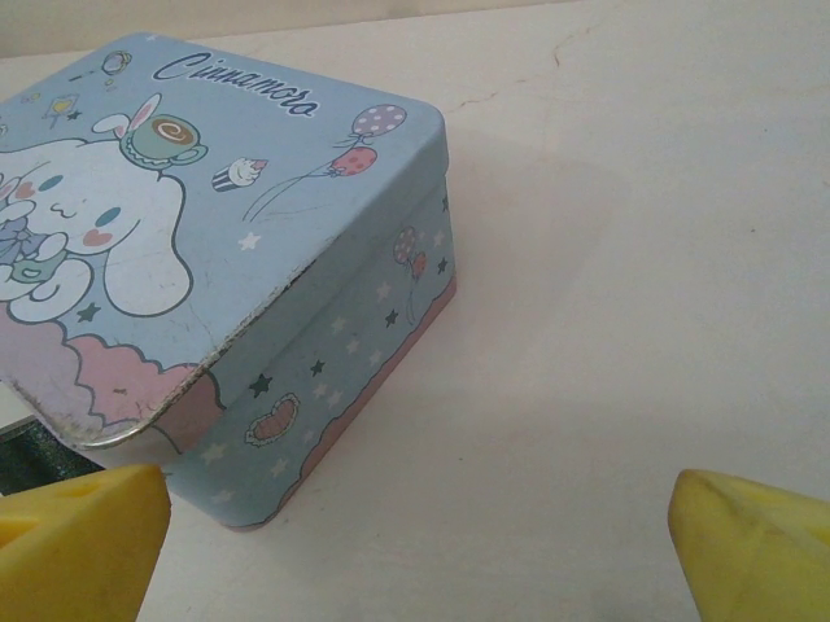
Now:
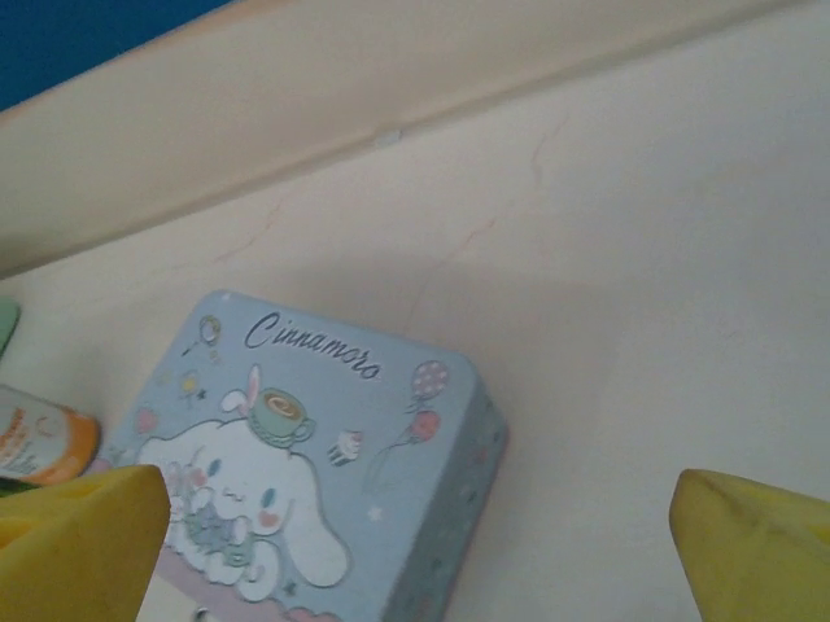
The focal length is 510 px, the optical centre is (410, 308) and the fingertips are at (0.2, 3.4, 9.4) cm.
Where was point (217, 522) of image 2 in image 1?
[22, 236]
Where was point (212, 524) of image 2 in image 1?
[14, 237]
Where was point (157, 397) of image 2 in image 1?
[16, 113]
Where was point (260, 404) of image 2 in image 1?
[144, 128]
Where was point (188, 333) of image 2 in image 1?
[87, 63]
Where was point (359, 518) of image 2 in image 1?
[224, 246]
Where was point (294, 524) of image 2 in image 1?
[129, 246]
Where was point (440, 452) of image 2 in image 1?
[367, 187]
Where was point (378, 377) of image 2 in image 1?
[310, 114]
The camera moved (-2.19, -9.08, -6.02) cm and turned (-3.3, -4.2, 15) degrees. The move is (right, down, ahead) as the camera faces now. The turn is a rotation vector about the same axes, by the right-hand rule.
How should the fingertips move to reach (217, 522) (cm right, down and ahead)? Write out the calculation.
Same point in image 1: (22, 236)
Lens distortion: small
With the camera's turn undone = (22, 236) rotated by (3.3, 4.2, -15) degrees = (68, 304)
Shift in y = 304 - 522 = -218 px
Pixels from centre = 304 - 308 = -4 px
Depth = (focal length * move down - pixels from centre * move ahead) / shift = (510 * (-9.08) - (-4) * (-6.02)) / (-218) = (-4630.8 - 24.08) / (-218) = -4654.88 / (-218) = 21.4 cm
Right of the camera ~ -8.2 cm
Down from the camera ~ 9.0 cm
From the fingertips = (right, down, depth) - fingertips = (-8.2, 9.0, 21.4) - (0.2, 3.4, 9.4) = (-8.4, 5.6, 12.0) cm
Between the fingers? no
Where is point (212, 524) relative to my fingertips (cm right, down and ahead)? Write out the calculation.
Same point in image 1: (14, 237)
Lens distortion: small
With the camera's turn undone = (14, 237) rotated by (3.3, 4.2, -15) degrees = (61, 307)
Shift in y = 307 - 524 = -217 px
Pixels from centre = 307 - 308 = -1 px
Depth = (focal length * move down - pixels from centre * move ahead) / shift = (510 * (-9.08) - (-1) * (-6.02)) / (-217) = (-4630.8 - 6.02) / (-217) = -4636.82 / (-217) = 21.4 cm
Right of the camera = (x - centre x) * depth / focal length = (212 - 410) * 21.4 / 510 = -8.3 cm
Down from the camera = (y - centre y) * depth / focal length = (524 - 308) * 21.4 / 510 = 9.1 cm
From the fingertips = (right, down, depth) - fingertips = (-8.3, 9.1, 21.4) - (0.2, 3.4, 9.4) = (-8.5, 5.7, 12.0) cm
Between the fingers? no
